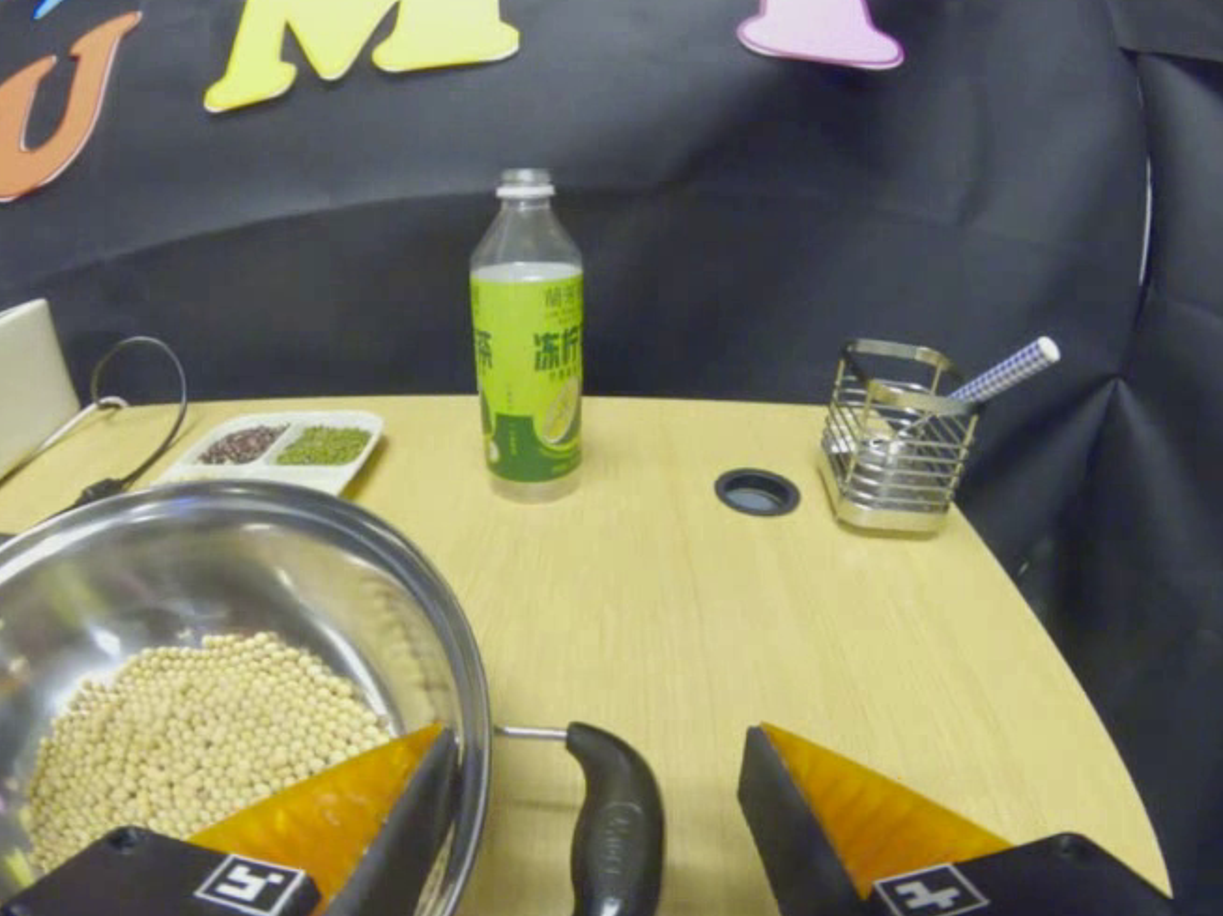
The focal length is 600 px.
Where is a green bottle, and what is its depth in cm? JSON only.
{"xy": [528, 258], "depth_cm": 28.7}
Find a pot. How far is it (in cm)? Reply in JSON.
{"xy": [178, 563], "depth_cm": 23.0}
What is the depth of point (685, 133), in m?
0.467
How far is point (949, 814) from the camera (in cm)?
9.0
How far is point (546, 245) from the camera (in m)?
0.288
